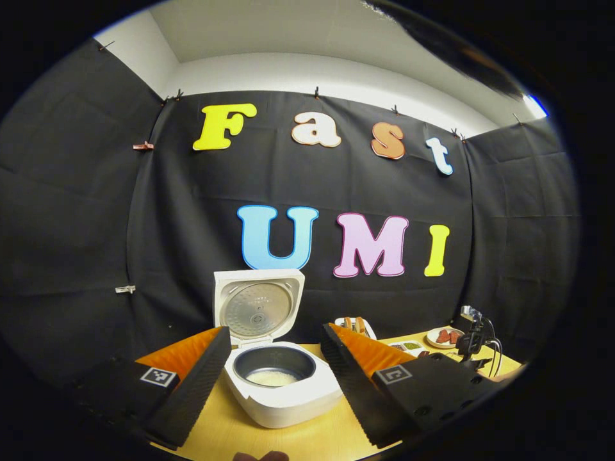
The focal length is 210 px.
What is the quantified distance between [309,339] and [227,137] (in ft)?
3.710

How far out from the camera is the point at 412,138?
3.216 ft

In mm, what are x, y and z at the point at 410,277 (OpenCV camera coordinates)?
(531, 260, 925)

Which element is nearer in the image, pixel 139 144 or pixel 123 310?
pixel 123 310

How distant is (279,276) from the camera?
1.571 feet

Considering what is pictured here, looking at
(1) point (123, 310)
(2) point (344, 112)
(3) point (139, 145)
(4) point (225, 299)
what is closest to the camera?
(4) point (225, 299)

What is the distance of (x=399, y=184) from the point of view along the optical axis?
3.108 feet

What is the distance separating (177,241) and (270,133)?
696 mm

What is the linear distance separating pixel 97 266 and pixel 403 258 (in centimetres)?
132.5

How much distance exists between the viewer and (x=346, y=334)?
5.02 inches

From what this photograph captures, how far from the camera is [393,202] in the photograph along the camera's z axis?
3.059 ft

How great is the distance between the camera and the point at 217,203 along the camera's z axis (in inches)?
31.04

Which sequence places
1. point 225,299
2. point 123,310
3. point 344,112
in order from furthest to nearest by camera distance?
point 344,112 → point 123,310 → point 225,299

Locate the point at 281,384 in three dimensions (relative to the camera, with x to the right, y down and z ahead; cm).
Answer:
(-4.3, 47.6, 40.7)

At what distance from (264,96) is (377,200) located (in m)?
0.833

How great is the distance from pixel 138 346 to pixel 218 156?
109.0cm

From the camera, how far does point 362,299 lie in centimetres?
87.4

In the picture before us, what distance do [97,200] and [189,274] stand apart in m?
0.531

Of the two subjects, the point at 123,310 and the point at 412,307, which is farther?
the point at 412,307

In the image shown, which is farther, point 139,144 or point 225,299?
point 139,144

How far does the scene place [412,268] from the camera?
3.049 feet

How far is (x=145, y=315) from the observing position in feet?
2.062

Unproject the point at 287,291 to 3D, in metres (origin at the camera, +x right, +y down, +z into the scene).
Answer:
(-0.049, 0.182, 0.514)
